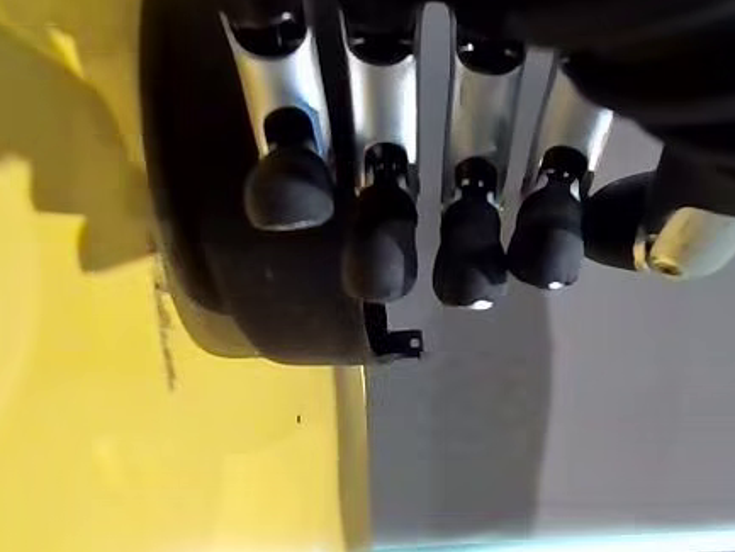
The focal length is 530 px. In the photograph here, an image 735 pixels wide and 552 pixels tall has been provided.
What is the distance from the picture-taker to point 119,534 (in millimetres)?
114

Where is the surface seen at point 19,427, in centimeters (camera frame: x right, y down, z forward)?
(-5.6, 2.5, 9.0)

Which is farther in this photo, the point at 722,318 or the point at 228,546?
the point at 722,318

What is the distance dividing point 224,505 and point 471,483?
0.63 metres

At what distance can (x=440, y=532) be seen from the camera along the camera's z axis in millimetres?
728

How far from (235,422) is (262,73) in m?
0.12

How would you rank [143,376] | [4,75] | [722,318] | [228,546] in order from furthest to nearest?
[722,318]
[228,546]
[143,376]
[4,75]

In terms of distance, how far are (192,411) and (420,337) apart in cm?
7.1

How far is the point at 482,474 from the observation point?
2.374ft

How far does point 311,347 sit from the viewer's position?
0.519 feet

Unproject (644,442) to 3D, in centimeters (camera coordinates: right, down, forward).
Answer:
(39.5, 23.6, 69.4)

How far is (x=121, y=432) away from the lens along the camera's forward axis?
11.8cm

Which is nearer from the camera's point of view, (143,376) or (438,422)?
(143,376)

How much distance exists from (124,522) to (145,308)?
48 millimetres

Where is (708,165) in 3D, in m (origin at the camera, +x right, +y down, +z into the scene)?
(0.047, -0.015, 0.072)

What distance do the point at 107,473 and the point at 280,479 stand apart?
12.8 centimetres

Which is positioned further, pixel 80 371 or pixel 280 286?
pixel 280 286

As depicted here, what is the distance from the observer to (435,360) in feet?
2.35

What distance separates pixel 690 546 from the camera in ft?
2.27

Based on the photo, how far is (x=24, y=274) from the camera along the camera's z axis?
0.10 meters

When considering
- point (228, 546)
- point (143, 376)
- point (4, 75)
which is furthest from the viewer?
point (228, 546)

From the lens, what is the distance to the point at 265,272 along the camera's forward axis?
14.4 centimetres

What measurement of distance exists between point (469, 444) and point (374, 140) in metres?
0.69
